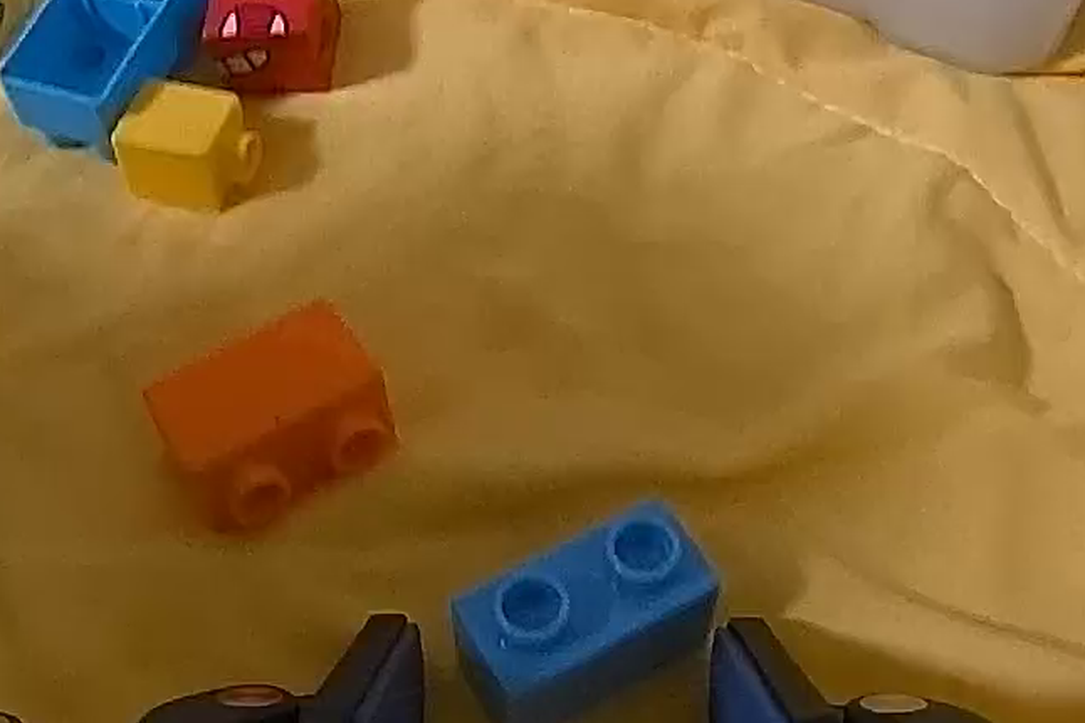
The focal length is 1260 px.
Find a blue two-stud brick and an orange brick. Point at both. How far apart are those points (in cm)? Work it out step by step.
Blue two-stud brick: pixel (585, 612), depth ≈ 15.1 cm
Orange brick: pixel (269, 411), depth ≈ 16.8 cm
Difference across the image ≈ 4.9 cm
Depth difference = 16.8 − 15.1 = 1.7 cm
Total distance = √(difference across the image² + depth difference²) = √(4.9² + 1.7²) = 5.2 cm
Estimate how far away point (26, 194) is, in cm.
20.9
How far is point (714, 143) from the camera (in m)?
0.22
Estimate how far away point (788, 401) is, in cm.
19.0
